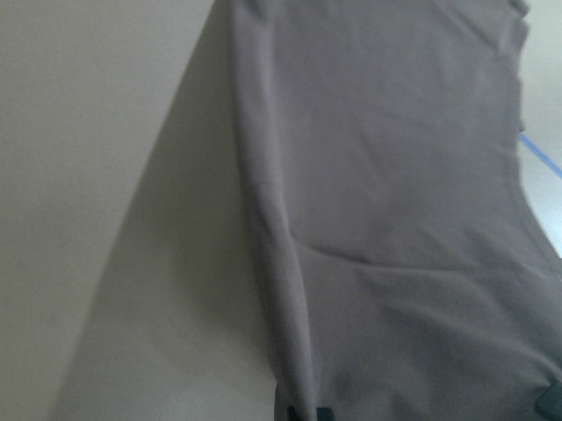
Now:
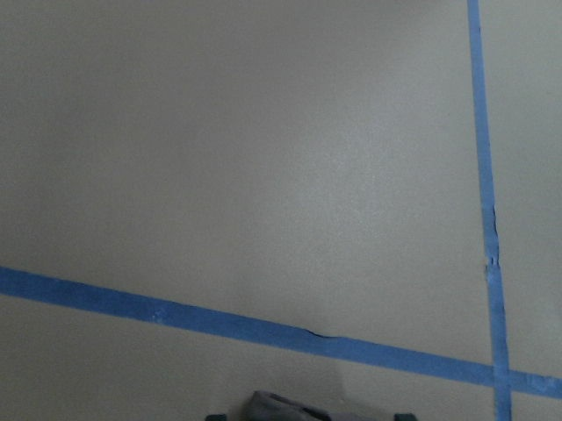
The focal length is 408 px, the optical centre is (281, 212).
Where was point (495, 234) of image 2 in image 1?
out of view
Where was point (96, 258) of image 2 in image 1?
out of view
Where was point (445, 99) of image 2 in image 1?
out of view
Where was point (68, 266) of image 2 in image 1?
out of view
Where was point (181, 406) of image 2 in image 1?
out of view
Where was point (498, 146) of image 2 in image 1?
out of view
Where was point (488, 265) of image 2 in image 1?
out of view
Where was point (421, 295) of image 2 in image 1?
out of view
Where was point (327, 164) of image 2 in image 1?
out of view
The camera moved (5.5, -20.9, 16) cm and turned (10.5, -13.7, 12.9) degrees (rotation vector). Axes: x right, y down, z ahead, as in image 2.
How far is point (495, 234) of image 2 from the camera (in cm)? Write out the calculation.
Match in image 1: out of view, so can't triangulate
Depth ≈ 23.2 cm
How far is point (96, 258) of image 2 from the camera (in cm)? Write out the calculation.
Match in image 1: out of view, so can't triangulate
Depth ≈ 16.9 cm
